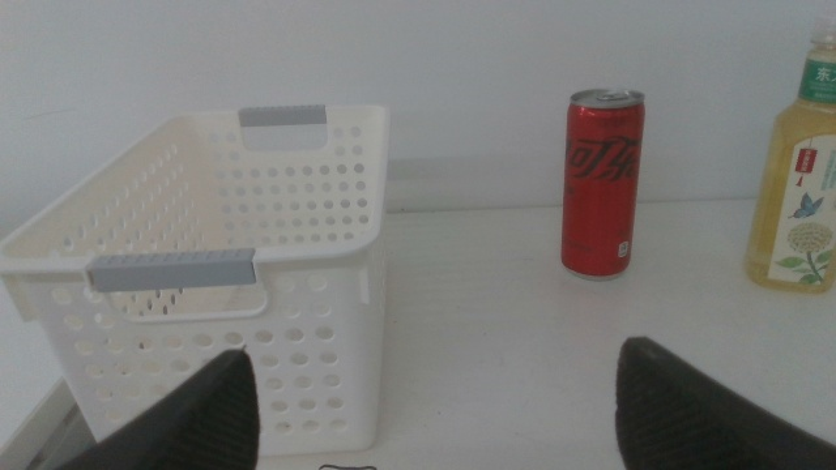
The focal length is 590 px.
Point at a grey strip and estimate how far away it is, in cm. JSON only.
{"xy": [123, 273], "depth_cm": 25.8}
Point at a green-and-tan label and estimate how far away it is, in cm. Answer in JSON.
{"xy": [817, 90], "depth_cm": 40.6}
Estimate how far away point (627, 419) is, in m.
0.11
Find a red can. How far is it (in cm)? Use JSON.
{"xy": [605, 123], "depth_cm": 42.1}
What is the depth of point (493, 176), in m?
0.63
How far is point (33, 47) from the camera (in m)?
0.57
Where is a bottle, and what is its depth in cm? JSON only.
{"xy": [793, 221], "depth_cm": 43.7}
